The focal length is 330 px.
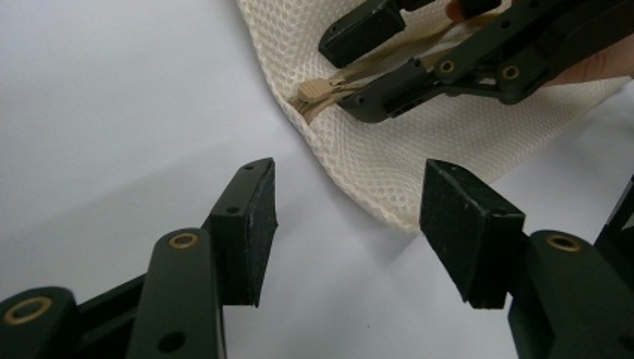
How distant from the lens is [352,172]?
0.153m

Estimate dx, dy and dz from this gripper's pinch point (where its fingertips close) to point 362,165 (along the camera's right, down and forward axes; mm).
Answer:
(12, -9, 46)

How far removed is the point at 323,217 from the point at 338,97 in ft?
0.186

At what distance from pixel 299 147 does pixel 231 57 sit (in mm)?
56

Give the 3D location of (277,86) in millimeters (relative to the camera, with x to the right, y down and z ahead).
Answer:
(-19, -45, 156)

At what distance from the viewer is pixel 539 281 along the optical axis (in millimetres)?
60

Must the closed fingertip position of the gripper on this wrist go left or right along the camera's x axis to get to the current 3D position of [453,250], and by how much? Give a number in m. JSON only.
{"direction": "right", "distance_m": 0.025}

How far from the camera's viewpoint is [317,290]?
0.449 ft

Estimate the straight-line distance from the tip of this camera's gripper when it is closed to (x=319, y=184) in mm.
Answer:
42

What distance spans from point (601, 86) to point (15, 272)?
1.119 ft

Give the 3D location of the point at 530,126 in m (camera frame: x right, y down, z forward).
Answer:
(0.128, -0.032, 0.193)

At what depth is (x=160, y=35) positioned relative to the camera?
0.151 metres

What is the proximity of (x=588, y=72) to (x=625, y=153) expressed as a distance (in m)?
0.159

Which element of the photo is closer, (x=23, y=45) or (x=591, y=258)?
(x=591, y=258)

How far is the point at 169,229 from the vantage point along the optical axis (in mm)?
126

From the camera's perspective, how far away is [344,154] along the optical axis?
6.09 inches

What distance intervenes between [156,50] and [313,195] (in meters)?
0.098

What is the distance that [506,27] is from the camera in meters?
0.119

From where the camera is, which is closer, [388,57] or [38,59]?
[38,59]

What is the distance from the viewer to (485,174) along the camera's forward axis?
0.180 metres

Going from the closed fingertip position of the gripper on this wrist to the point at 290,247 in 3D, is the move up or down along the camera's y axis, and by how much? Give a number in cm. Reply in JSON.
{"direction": "down", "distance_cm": 2.7}

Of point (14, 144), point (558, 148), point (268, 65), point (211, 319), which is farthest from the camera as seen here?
point (558, 148)

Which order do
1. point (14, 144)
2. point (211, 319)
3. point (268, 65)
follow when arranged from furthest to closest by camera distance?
point (268, 65)
point (14, 144)
point (211, 319)

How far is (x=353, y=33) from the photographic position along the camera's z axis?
0.508 feet

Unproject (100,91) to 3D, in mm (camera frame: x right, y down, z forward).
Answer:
(-90, -36, 134)

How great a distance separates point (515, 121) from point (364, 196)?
11.2 centimetres

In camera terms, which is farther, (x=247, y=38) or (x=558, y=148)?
(x=558, y=148)
